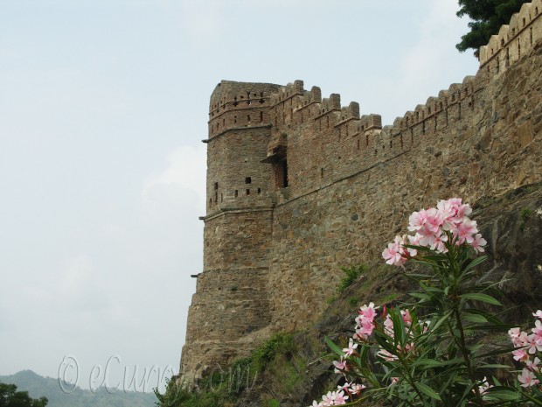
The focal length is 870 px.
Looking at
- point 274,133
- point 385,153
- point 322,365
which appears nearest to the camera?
point 322,365

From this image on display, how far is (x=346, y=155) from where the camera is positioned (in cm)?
2475

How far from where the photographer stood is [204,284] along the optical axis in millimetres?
26844

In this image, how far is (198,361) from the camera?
84.7 ft

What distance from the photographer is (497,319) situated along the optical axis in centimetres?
716

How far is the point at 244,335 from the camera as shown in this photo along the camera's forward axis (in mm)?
25562

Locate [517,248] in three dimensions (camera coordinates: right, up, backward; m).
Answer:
(3.92, -0.71, -13.88)

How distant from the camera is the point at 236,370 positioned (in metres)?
24.3

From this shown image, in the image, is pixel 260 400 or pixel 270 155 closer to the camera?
pixel 260 400

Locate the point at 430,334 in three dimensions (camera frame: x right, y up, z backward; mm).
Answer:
(1347, -1107, -7367)

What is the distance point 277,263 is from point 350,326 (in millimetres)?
7547

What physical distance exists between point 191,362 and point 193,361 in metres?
0.10

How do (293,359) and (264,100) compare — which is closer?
(293,359)

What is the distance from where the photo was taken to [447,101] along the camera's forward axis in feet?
69.9

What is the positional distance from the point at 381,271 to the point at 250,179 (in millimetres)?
7733

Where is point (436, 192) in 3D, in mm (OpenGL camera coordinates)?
(4033, 255, -21234)

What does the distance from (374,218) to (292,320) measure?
13.2 ft

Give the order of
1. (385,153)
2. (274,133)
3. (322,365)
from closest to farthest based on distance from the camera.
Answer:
(322,365) < (385,153) < (274,133)

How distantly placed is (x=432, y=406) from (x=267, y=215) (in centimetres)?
1974

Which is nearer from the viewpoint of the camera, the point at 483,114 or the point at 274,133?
the point at 483,114

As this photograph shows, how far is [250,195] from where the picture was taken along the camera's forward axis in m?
27.2

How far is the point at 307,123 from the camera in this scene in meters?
26.5

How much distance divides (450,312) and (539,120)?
33.0 feet
